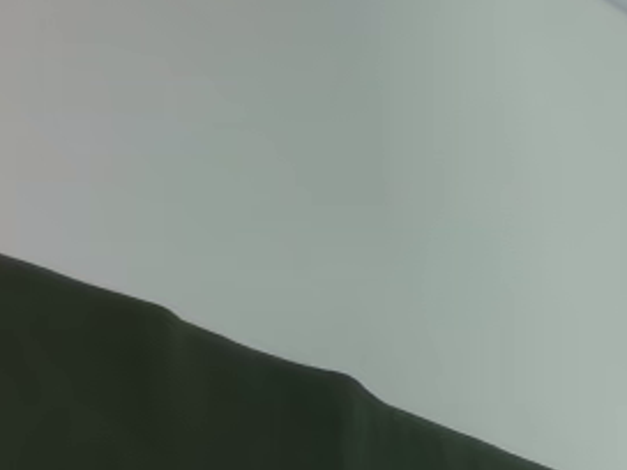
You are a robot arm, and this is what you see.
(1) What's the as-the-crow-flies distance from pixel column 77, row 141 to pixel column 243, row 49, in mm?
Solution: 130mm
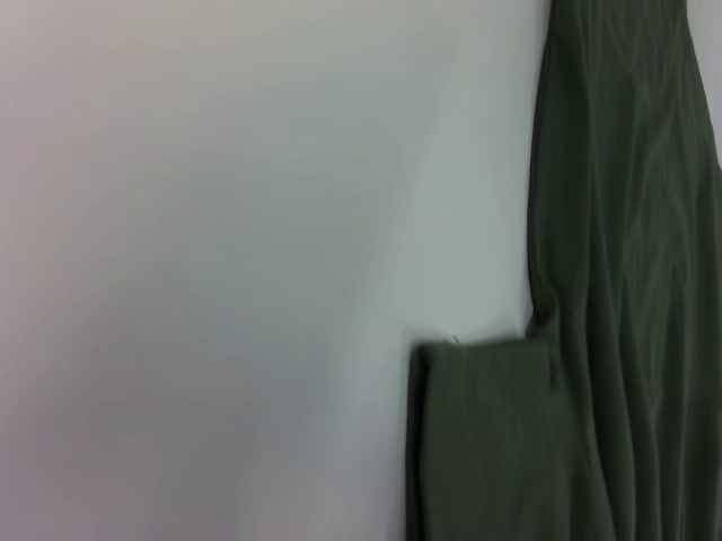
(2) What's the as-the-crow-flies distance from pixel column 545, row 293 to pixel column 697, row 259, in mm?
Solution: 350mm
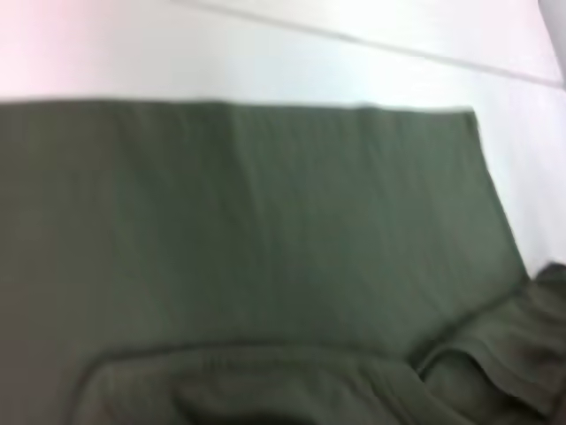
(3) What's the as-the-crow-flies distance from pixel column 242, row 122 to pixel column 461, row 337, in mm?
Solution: 244mm
